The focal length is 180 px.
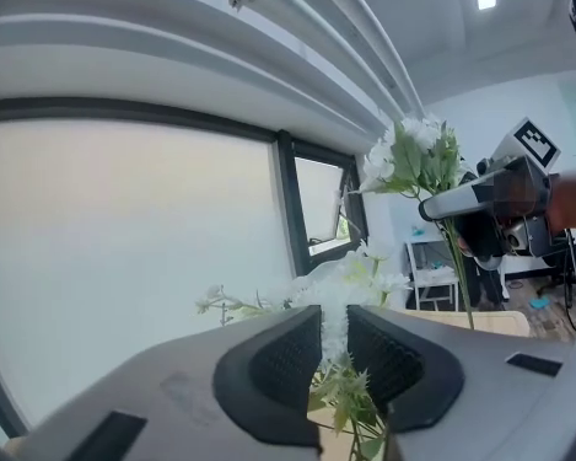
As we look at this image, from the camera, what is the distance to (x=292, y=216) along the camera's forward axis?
1.157 m

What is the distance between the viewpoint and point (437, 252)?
1.730 metres

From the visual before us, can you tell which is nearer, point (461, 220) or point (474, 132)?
point (461, 220)

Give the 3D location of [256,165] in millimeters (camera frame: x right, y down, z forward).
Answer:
(-203, -392, 1102)

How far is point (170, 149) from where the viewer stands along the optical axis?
2.599ft

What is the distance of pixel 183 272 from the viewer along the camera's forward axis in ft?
2.574

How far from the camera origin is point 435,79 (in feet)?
5.247

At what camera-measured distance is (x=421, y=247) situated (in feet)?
6.033

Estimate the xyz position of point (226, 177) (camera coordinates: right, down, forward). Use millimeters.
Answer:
(-334, -276, 973)

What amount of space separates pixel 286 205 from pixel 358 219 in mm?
906

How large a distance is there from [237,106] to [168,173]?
455 millimetres

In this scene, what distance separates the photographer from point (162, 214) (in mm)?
758

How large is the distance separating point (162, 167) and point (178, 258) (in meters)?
0.406

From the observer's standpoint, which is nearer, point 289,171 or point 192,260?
point 192,260

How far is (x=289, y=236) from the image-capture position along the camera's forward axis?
1.165 metres

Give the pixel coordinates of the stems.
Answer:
(345, 395)

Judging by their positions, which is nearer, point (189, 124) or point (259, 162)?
point (189, 124)

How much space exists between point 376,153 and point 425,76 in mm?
3202
